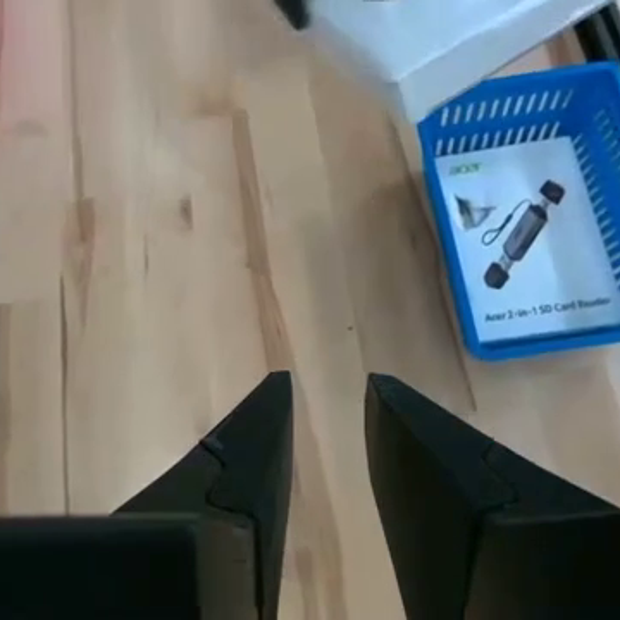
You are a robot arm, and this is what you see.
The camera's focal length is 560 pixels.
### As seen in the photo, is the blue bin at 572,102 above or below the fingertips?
above

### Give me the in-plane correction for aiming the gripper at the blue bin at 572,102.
15.3 centimeters right / 5.3 centimeters up

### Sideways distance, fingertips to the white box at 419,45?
2.3 centimeters right

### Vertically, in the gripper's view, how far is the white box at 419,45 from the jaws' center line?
6.8 centimeters up

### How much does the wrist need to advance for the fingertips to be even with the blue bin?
24.2 centimeters

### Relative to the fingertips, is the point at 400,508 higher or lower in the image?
lower

